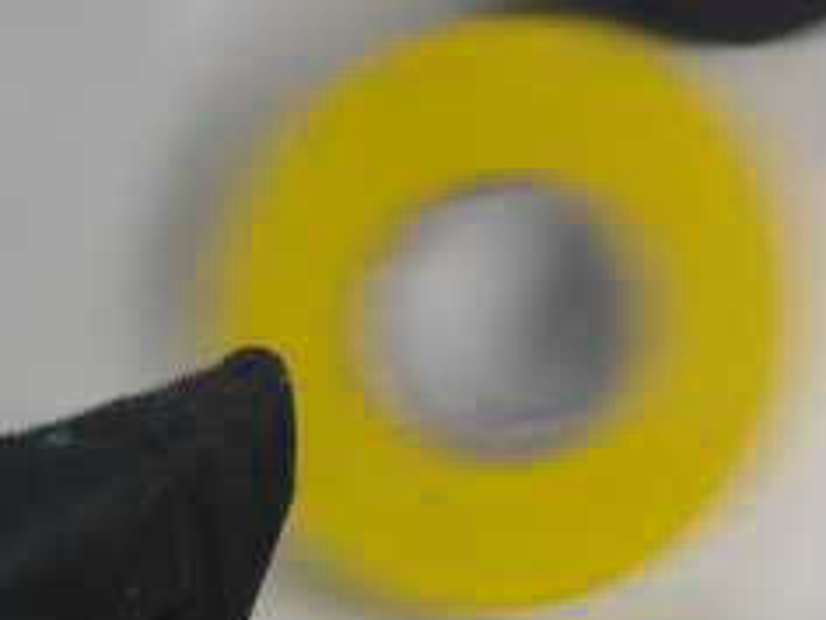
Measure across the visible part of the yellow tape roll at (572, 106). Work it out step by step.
Real size: about 7.1 cm
Edge pixels: (398, 48), (618, 575)
Size in the image = sqrt((618 - 398)^2 + (575 - 48)^2) = 571 px
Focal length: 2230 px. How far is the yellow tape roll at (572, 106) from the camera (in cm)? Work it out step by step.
Depth = focal length * real size / size in the image = 2230 * 7.1 / 571 = 27.7 cm
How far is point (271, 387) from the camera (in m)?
0.158
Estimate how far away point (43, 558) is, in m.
0.115
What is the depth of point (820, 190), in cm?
29.4
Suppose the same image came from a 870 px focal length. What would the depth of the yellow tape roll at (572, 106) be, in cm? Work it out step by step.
Depth = focal length * real size / size in the image = 870 * 7.1 / 571 = 10.8 cm
